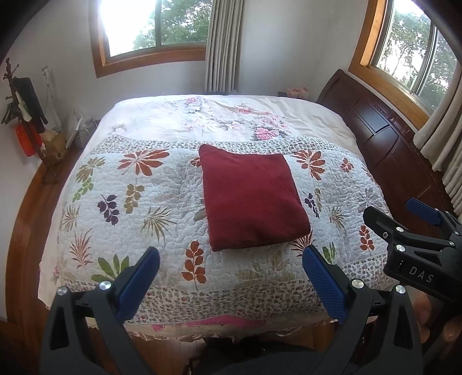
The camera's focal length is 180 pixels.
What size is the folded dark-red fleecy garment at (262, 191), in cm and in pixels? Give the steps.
Actual size ≈ 23.2 cm
Endpoints: (203, 199), (296, 187)
Size in the image = √((296 − 203)² + (199 − 187)²) = 94 px
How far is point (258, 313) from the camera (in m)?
0.412
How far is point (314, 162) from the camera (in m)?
0.655
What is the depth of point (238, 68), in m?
1.530
